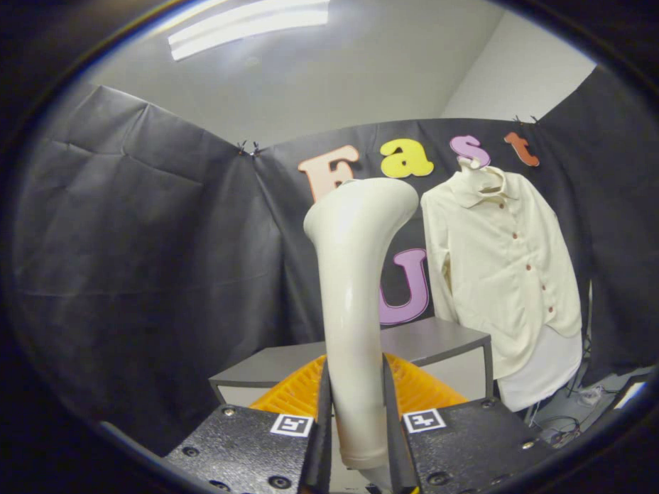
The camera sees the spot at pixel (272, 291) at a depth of 74 centimeters.
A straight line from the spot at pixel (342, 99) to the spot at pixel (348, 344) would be 246 centimeters long.
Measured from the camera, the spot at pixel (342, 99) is 185 centimeters away.
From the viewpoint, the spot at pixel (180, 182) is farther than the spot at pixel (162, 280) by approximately 12 centimeters.
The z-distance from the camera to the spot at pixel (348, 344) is 12 centimeters.
